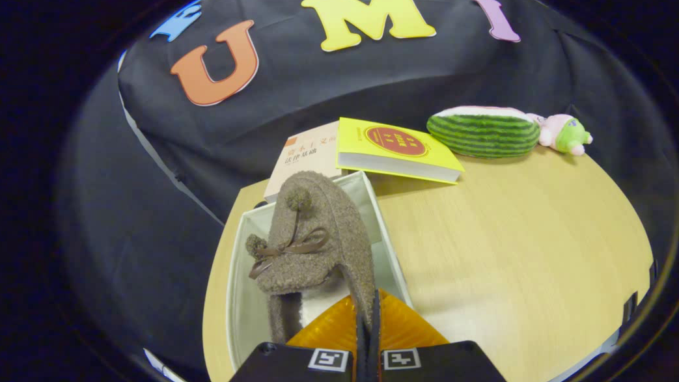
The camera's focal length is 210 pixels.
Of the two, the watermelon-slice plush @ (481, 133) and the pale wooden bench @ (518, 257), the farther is the watermelon-slice plush.
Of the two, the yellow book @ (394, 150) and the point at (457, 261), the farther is the yellow book @ (394, 150).
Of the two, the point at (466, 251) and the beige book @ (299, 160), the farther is the beige book @ (299, 160).
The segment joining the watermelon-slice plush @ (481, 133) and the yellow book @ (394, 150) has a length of 22.0 centimeters.
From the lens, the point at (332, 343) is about 7.2 centimeters away.
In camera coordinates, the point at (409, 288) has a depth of 27.1 centimeters.
